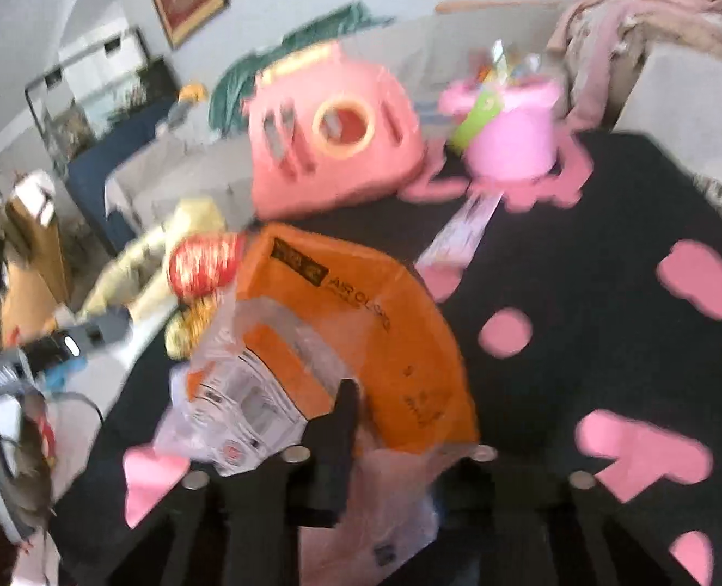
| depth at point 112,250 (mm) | 1765 |
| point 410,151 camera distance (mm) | 316 |
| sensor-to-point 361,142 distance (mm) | 288 |
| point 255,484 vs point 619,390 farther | point 619,390 |
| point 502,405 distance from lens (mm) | 137 |
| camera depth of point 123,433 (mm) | 211 |
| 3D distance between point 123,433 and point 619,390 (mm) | 341 |
